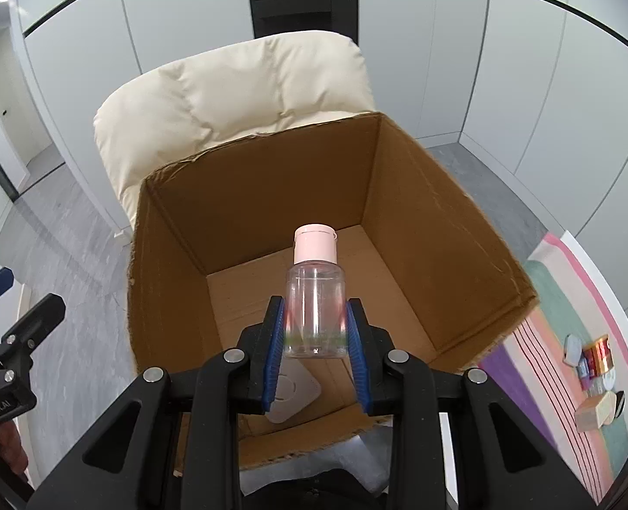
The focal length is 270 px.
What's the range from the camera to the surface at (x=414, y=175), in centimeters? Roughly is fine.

~28 centimeters

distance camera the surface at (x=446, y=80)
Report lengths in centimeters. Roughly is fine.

~97 centimeters

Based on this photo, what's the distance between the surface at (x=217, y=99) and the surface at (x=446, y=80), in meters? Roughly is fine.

~1.16 meters

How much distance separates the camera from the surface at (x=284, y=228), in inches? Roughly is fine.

~16 inches

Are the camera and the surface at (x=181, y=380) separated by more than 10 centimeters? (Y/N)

N

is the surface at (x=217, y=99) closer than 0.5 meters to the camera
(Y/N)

Y

